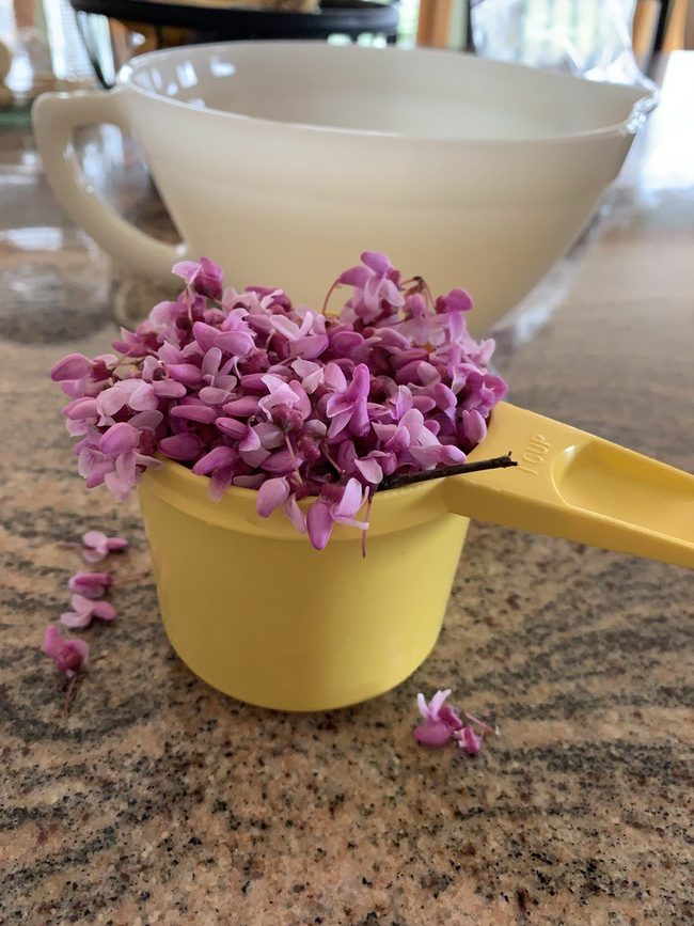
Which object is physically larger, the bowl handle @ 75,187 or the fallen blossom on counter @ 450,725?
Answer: bowl handle
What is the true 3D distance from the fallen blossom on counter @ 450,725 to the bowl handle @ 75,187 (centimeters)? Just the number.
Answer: 24.9
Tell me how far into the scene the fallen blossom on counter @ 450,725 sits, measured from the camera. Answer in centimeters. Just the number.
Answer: 34.1
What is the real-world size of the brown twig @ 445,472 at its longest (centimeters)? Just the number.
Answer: 3.5
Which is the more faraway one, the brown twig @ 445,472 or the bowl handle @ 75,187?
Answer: bowl handle
